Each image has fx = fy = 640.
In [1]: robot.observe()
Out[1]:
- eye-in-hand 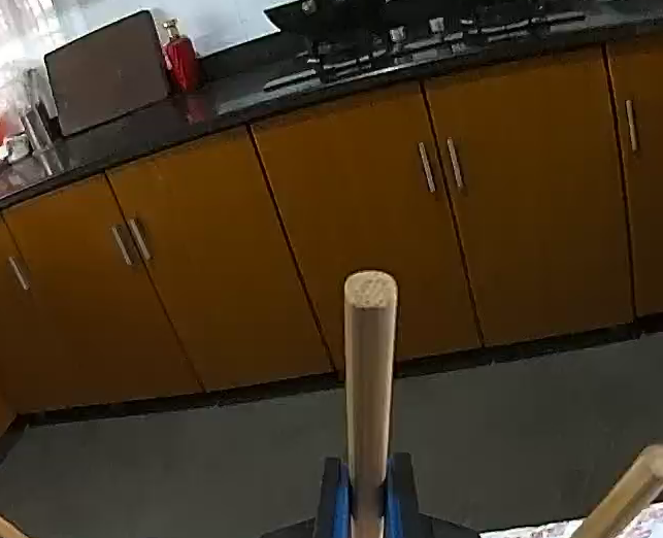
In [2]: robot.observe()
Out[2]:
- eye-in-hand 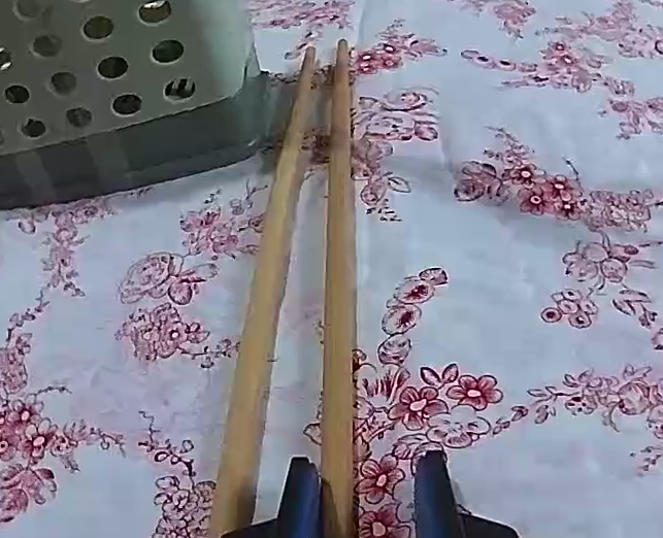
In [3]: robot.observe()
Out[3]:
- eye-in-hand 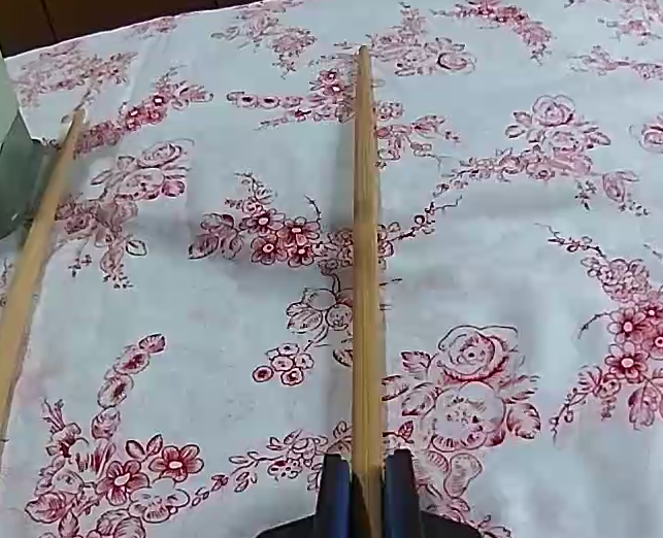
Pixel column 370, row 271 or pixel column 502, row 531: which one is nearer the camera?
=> pixel column 502, row 531
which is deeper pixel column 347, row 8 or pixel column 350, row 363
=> pixel column 347, row 8
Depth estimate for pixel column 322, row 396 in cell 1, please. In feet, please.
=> roughly 5.4 feet
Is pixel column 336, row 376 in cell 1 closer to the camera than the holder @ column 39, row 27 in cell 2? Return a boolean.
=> false
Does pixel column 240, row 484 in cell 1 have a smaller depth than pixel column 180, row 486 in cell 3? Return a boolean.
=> false
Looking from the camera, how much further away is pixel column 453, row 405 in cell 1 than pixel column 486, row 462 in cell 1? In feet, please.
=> roughly 0.6 feet
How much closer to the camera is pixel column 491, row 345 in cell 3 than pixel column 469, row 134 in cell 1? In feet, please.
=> 3.7 feet
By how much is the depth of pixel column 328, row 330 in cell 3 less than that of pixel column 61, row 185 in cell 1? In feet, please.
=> 4.3 feet
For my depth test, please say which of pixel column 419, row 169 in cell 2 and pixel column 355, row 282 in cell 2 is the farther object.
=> pixel column 419, row 169 in cell 2
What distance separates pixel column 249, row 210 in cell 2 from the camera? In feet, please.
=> roughly 0.6 feet
